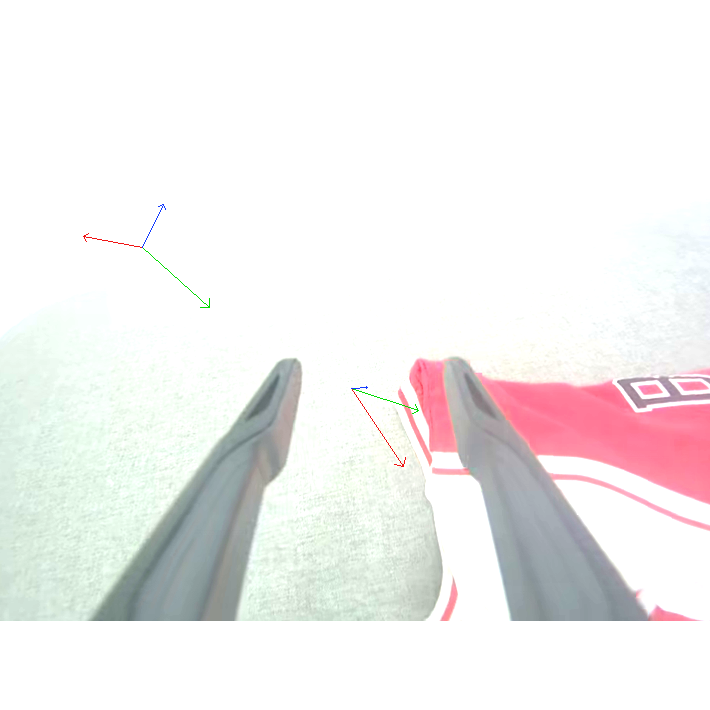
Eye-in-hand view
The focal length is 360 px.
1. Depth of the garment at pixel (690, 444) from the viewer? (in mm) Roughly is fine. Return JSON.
{"estimate_mm": 200}
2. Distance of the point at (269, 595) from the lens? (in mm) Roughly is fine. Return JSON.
{"estimate_mm": 190}
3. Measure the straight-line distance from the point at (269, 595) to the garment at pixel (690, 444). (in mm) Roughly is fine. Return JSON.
{"estimate_mm": 257}
